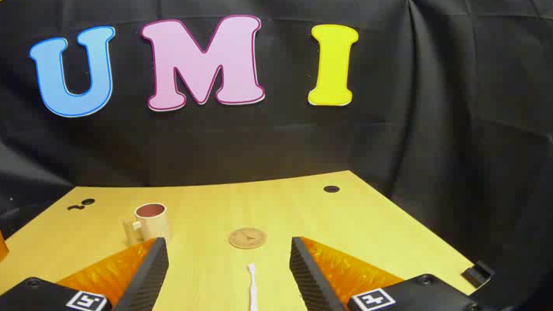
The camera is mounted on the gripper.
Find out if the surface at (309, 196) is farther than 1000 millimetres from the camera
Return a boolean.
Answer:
false
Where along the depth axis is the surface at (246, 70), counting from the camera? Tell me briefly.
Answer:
Its depth is about 706 millimetres.
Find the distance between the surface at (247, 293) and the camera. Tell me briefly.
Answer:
The camera is 392 millimetres from the surface at (247, 293).
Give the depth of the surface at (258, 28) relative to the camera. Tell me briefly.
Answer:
658 millimetres from the camera.
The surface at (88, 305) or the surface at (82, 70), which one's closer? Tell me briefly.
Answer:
The surface at (88, 305) is the nearer one.
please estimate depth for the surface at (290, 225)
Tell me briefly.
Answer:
I'd say 628 millimetres.
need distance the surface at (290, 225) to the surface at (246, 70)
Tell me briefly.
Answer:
Looks like 516 millimetres.
